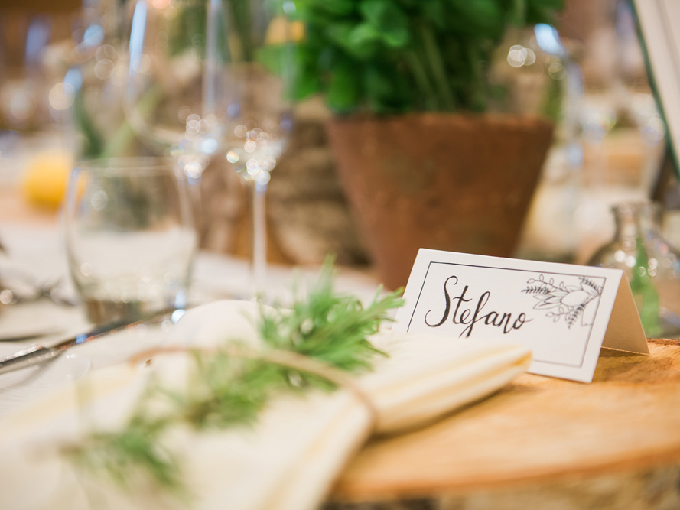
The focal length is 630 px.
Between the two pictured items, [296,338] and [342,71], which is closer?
[296,338]

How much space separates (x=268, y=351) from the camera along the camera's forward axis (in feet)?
0.83

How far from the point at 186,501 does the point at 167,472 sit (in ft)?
0.04

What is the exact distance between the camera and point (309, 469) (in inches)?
8.2

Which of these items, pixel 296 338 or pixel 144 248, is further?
pixel 144 248

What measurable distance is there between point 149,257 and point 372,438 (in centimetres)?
45

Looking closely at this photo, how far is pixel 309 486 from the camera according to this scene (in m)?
0.20

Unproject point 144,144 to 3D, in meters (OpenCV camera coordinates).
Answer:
(-0.37, -0.21, 1.20)

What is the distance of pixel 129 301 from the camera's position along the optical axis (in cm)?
57

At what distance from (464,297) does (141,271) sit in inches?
15.2

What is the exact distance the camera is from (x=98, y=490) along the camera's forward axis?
0.69ft

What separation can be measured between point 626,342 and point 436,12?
369mm

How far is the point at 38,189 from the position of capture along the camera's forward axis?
138 cm

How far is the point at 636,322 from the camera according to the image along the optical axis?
35 centimetres

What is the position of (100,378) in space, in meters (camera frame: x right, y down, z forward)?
(-0.10, 0.05, 0.26)

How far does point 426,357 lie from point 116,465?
0.14 meters

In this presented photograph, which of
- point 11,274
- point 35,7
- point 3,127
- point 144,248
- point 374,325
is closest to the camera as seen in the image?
point 374,325

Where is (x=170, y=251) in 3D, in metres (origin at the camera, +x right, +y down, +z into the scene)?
(-0.17, 0.00, 0.62)

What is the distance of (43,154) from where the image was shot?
58.0 inches

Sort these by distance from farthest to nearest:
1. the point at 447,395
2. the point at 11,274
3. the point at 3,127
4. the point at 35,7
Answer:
1. the point at 35,7
2. the point at 3,127
3. the point at 11,274
4. the point at 447,395

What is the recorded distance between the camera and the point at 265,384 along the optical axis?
0.25 metres

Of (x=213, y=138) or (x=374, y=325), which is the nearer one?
(x=374, y=325)

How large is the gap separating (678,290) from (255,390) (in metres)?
0.44
